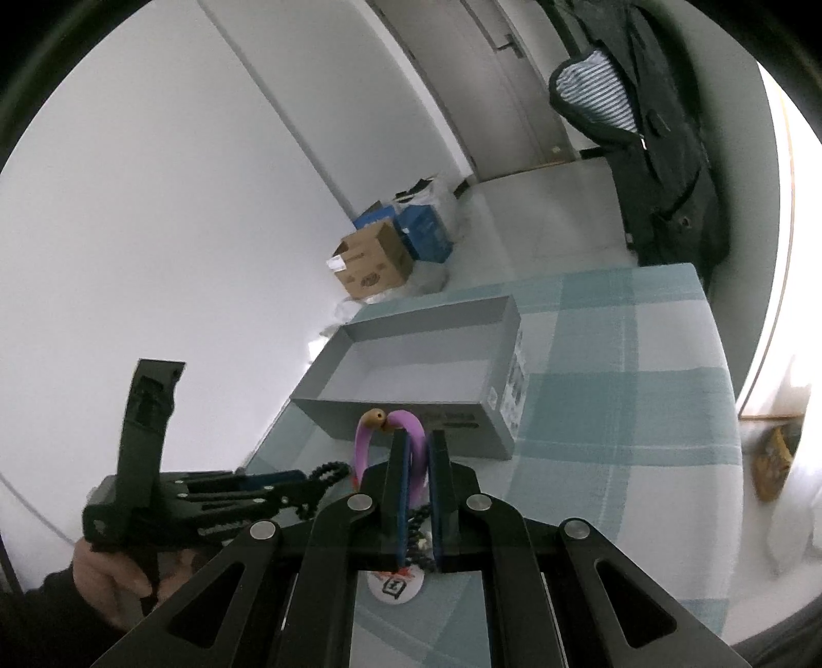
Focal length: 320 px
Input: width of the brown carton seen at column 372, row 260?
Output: 0.288 meters.
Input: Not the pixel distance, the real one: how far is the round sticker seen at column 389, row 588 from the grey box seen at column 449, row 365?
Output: 0.192 meters.
